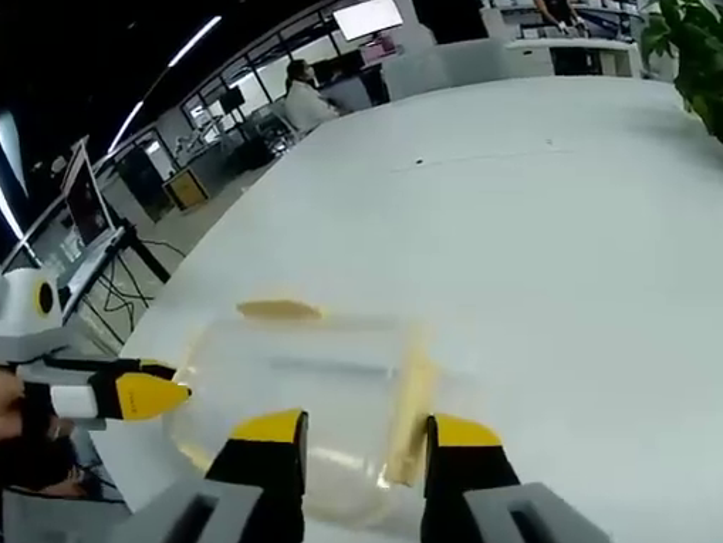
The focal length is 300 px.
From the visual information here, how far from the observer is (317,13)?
334.6cm

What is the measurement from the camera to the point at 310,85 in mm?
1948

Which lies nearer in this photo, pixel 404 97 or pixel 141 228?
pixel 404 97

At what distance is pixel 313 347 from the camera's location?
0.820ft

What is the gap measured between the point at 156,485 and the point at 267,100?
5.59 meters

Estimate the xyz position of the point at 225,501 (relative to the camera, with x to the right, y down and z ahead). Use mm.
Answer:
(-29, 49, 45)

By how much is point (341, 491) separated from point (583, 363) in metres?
0.17

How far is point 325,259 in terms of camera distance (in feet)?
1.14

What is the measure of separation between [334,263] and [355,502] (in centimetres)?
24.5

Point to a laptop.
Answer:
(87,213)

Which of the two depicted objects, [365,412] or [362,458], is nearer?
[362,458]

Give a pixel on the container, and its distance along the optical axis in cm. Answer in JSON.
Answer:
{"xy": [310, 398], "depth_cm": 21.1}

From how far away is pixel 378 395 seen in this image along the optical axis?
196 mm

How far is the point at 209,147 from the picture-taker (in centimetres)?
387.0

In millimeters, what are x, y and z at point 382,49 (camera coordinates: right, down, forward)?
(190, -1975, 2116)

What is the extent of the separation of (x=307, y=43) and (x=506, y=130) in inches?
193.04

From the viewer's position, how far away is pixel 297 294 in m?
0.32

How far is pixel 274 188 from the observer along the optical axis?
2.145 ft

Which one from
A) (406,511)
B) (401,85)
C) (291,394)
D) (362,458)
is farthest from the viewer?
(401,85)
